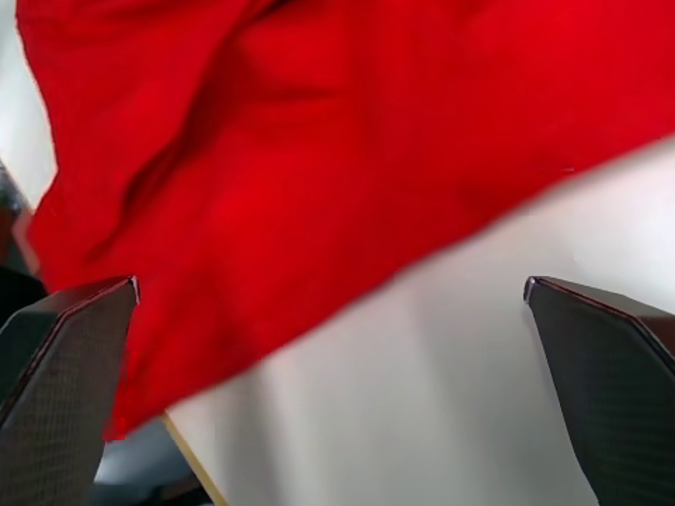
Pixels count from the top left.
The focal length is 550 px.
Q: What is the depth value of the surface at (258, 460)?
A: 5.5 inches.
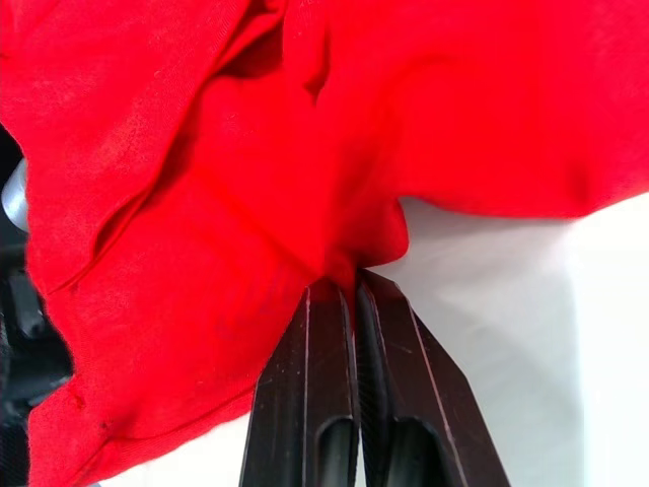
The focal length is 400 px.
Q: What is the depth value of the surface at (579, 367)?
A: 3.4 inches.
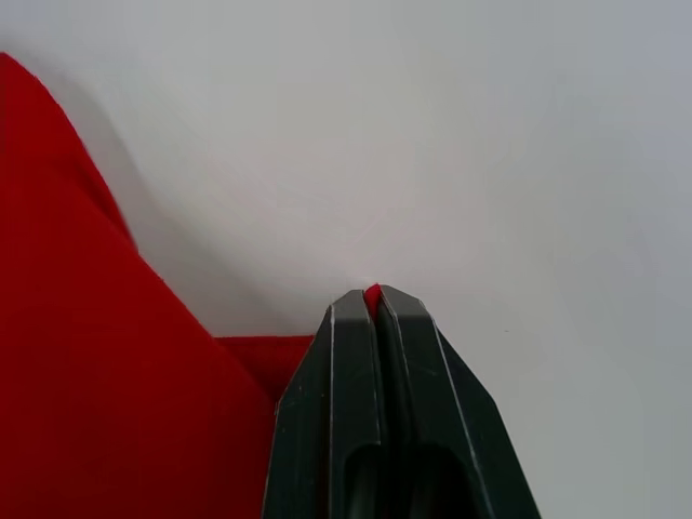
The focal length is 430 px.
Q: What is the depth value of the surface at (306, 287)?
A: 4.0 inches.
